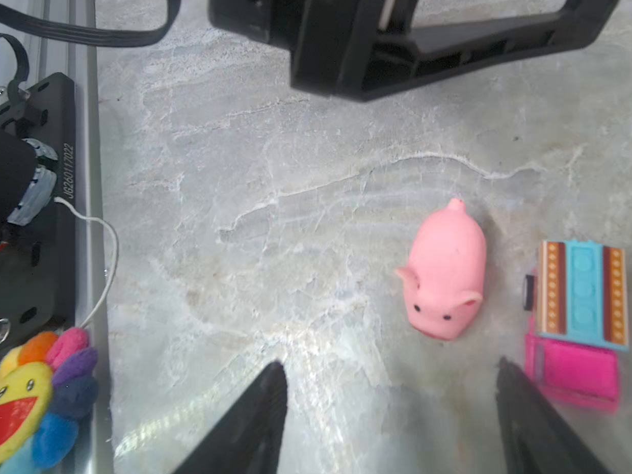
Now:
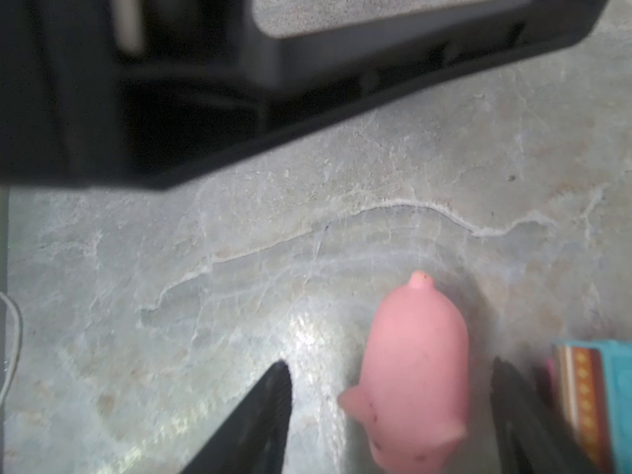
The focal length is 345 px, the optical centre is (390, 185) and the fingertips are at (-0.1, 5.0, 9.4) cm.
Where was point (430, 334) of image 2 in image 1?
[461, 237]
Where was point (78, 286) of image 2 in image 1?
[165, 213]
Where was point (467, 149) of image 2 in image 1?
[482, 117]
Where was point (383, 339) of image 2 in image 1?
[427, 240]
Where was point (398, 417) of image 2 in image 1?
[434, 290]
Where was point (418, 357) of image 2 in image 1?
[452, 252]
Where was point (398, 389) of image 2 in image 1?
[435, 271]
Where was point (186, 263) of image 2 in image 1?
[256, 196]
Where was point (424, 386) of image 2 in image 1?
[454, 270]
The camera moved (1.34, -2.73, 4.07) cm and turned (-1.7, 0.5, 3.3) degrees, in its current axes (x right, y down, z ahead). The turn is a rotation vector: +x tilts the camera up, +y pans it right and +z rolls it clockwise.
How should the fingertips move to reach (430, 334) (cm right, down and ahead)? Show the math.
Same point in image 1: (461, 237)
Lens distortion: small
Corrected for the turn = (461, 237) rotated by (1.7, -0.5, -3.3) degrees = (460, 222)
Disparity in y = 222 − 334 = -112 px
Pixels from centre = 222 − 185 = 37 px
Depth = (focal length × move down − pixels from centre × move ahead) ÷ disparity = (345 × (-2.73) − 37 × 4.07) ÷ (-112) = (-941.85 − 150.59) ÷ (-112) = -1092.44 ÷ (-112) = 9.8 cm
Right of the camera ≈ 1.1 cm
Down from the camera ≈ 3.9 cm
From the fingertips = (right, down, depth) − fingertips = (1.1, 3.9, 9.8) − (-0.1, 5.0, 9.4) = (1.2, -1.1, 0.4) cm
Between the fingers? maybe
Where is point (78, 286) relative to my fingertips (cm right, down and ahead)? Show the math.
Same point in image 1: (165, 213)
Lens distortion: small
Corrected for the turn = (165, 213) rotated by (1.7, -0.5, -3.3) degrees = (163, 216)
Disparity in x = 163 − 78 = 85 px
Pixels from centre = 163 − 390 = -227 px
Depth = (focal length × move right − pixels from centre × move ahead) ÷ disparity = (345 × 1.34 − (-227) × 4.07) ÷ 85 = (462.3 − (-923.89)) ÷ 85 = 1386.19 ÷ 85 = 16.3 cm
Right of the camera ≈ -14.8 cm
Down from the camera ≈ 4.5 cm
From the fingertips = (right, down, depth) − fingertips = (-14.8, 4.5, 16.3) − (-0.1, 5.0, 9.4) = (-14.7, -0.5, 6.9) cm
Between the fingers? no
